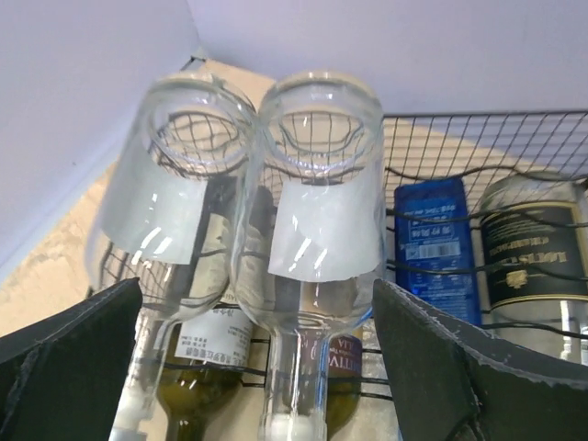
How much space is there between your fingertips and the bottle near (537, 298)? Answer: 23.5 cm
